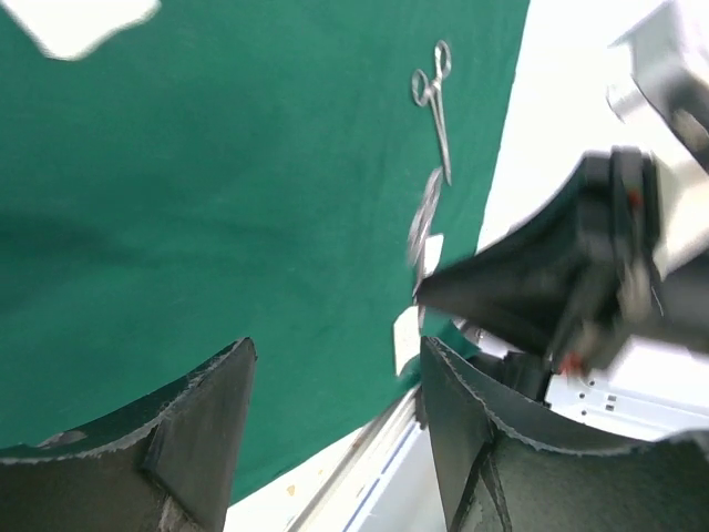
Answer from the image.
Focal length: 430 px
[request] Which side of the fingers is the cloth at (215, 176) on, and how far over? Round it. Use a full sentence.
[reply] The TCP must translate sideways to align with the cloth at (215, 176), by 6cm to the left.
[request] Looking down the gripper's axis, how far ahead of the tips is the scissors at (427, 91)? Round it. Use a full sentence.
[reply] Along the gripper's pointing direction, the scissors at (427, 91) lie ahead of the fingertips by 28cm.
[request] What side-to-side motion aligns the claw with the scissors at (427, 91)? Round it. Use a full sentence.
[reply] The sideways correction needed to align the end effector with the scissors at (427, 91) is 7cm to the right.
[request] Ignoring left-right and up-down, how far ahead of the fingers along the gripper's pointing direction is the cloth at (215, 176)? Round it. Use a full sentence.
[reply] Counting only the direction the gripper points, the cloth at (215, 176) is ahead of the jaw tips by 9cm.
